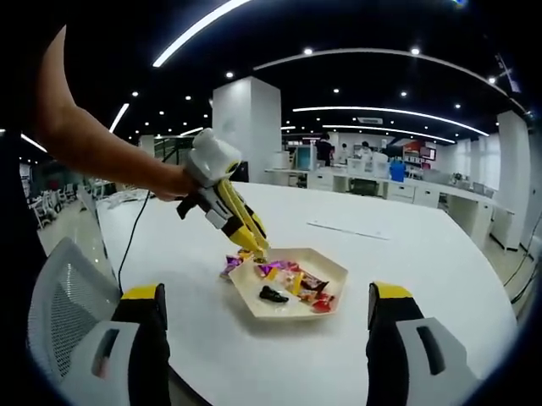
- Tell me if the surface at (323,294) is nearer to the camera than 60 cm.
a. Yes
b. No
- a.
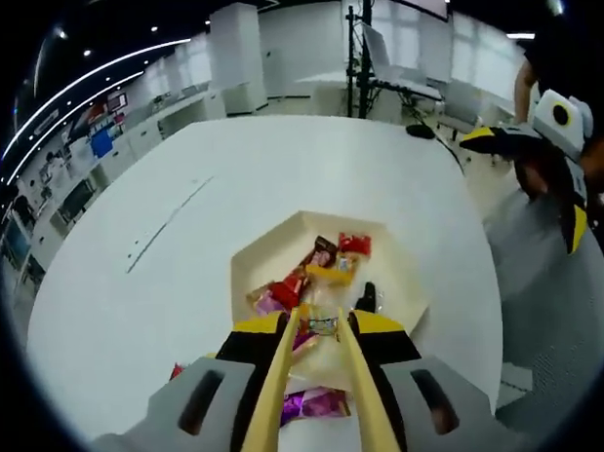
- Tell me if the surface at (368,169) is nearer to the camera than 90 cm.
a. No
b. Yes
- b.
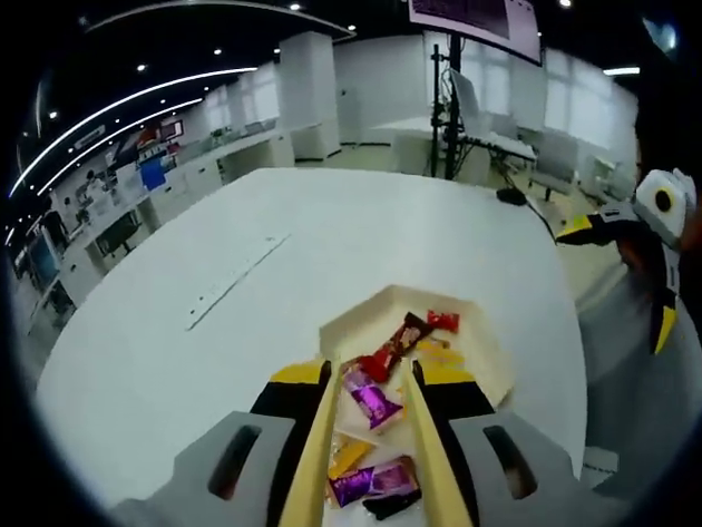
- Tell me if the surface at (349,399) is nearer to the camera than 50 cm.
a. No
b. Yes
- b.
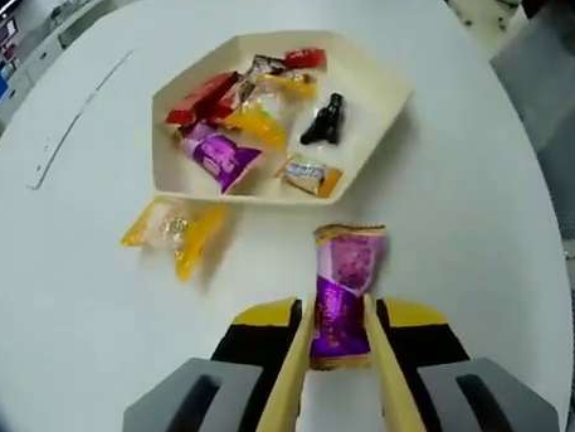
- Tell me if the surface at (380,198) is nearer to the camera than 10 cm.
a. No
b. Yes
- a.
